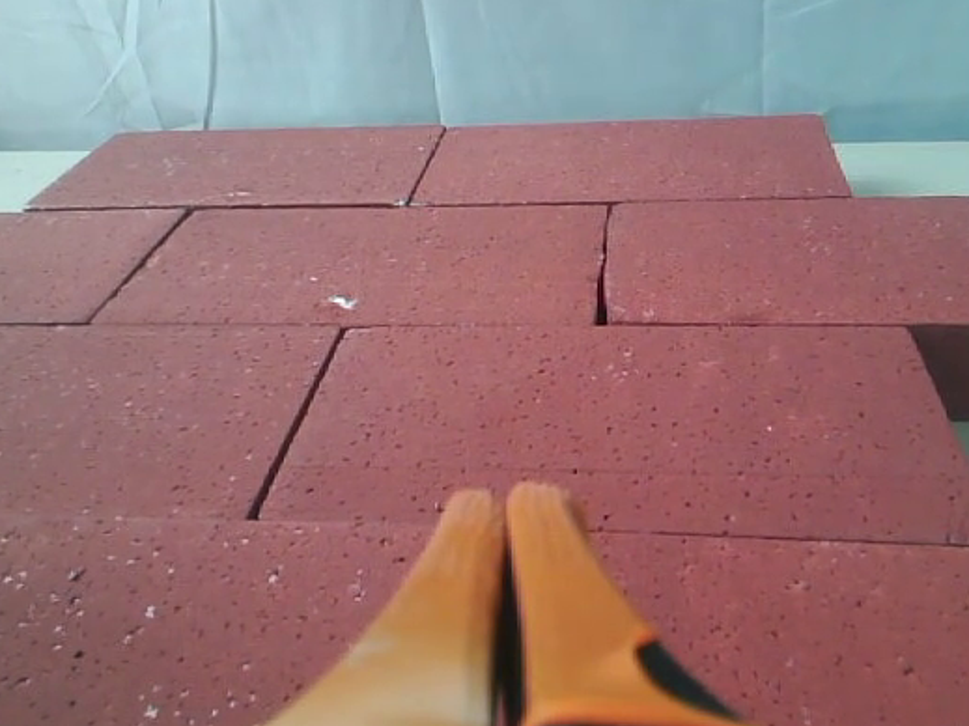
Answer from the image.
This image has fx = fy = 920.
**Work out how far the bricks at pixel (630, 396) is from the camera's viewpoint. Tell me briefly.**
About 35.1 cm.

**Gripper needs to go left or right to reach the bricks at pixel (630, 396)? Tell me briefly.**
My answer: right.

